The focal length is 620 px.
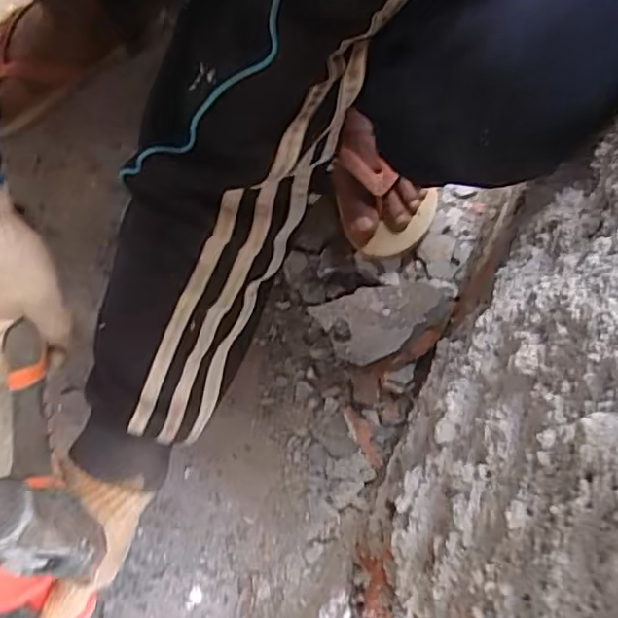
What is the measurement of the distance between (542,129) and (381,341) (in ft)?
1.032

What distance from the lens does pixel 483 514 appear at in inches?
8.54

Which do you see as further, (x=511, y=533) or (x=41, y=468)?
(x=41, y=468)

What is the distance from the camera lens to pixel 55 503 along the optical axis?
350 millimetres

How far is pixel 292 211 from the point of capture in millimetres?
378

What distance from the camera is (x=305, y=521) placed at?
1.787ft

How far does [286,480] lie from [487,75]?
1.350 feet

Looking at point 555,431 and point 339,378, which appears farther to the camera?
point 339,378

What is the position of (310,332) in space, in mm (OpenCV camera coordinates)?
(2, 22, 588)

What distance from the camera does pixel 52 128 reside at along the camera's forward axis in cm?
62.9

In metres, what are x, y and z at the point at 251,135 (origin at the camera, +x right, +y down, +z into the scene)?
(-0.031, -0.093, 0.336)

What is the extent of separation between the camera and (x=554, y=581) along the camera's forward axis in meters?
0.144

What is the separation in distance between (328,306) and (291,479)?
0.523ft

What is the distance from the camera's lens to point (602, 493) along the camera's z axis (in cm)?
13.9

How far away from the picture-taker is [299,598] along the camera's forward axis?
525 mm

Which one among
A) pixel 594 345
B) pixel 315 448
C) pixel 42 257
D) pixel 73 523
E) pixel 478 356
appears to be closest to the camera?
pixel 594 345

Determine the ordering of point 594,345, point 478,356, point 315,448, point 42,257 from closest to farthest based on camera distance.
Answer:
1. point 594,345
2. point 478,356
3. point 42,257
4. point 315,448

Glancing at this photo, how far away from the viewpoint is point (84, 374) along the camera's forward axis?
590mm

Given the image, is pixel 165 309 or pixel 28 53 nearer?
pixel 165 309

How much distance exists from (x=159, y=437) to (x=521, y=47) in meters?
0.307

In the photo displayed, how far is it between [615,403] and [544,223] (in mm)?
169

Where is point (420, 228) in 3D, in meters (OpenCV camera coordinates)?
(0.101, -0.073, 0.564)

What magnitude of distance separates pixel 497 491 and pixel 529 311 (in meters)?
0.072
